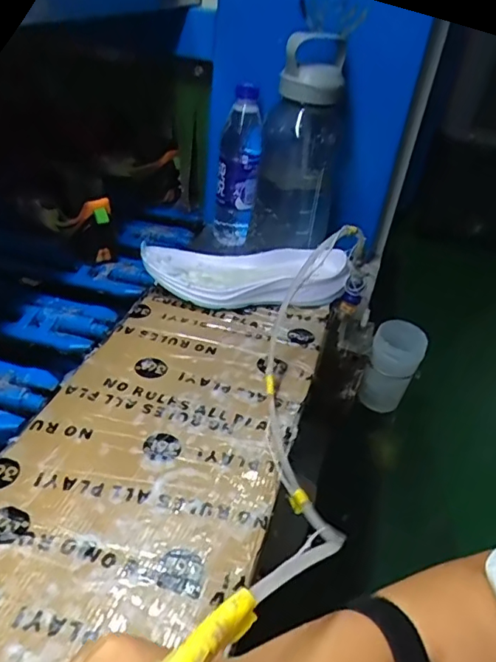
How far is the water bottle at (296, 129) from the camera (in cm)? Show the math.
Edges: (318, 32), (285, 248)
Actual span ≈ 29.1 cm
Apparent span = √((318 - 285)² + (248 - 32)²) = 219 px
Focal length ≈ 530 px
Distance from the camera = focal length × actual span / apparent span = 530 × 29.1 / 219 = 70.4 cm
